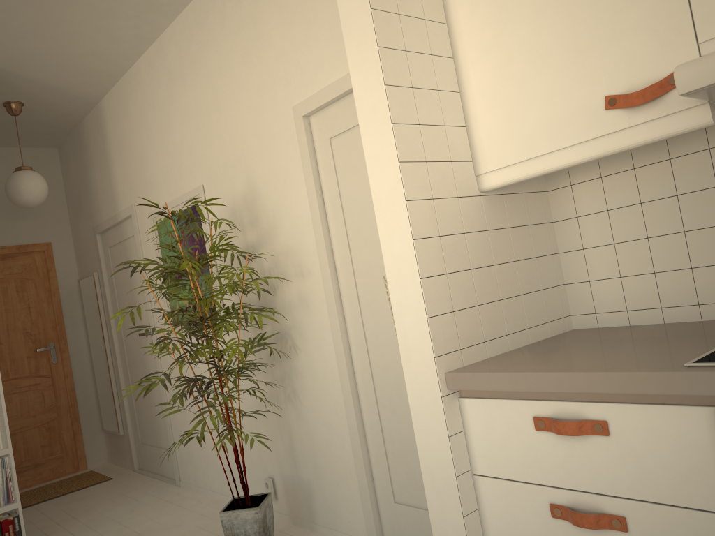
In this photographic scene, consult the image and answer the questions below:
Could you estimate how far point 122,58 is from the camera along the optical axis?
4038 millimetres

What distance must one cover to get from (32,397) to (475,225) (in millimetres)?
4920

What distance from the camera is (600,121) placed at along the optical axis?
1395 millimetres

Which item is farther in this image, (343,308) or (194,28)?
(194,28)

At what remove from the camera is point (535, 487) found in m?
1.37

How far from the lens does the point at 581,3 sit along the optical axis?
140 cm

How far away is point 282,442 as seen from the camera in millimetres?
3248

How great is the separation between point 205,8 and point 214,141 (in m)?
0.71

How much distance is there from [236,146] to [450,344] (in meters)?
2.11

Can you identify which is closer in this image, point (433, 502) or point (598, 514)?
point (598, 514)

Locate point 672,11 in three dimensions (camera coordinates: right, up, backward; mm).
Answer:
(639, 511, -1255)

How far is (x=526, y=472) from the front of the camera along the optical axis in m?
1.39

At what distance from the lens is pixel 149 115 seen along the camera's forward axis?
405 centimetres

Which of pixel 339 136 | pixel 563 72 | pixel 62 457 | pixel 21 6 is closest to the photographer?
pixel 563 72

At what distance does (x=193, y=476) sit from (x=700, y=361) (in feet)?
12.2

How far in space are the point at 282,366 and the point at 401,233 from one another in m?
1.81

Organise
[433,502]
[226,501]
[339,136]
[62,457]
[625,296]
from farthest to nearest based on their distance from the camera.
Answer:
[62,457], [226,501], [339,136], [625,296], [433,502]

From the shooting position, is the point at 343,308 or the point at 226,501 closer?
the point at 343,308

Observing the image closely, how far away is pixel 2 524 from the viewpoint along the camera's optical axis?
339 centimetres

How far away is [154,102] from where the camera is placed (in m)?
3.97

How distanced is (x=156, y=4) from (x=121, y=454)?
3.70 metres

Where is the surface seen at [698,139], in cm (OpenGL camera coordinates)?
(86, 31, -155)

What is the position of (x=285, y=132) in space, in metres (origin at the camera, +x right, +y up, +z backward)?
(-0.34, 0.61, -2.91)
